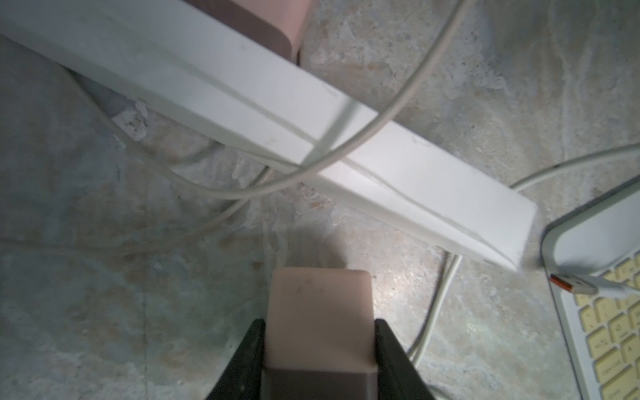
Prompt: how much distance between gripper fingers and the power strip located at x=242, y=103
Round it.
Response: Around 0.09 m.

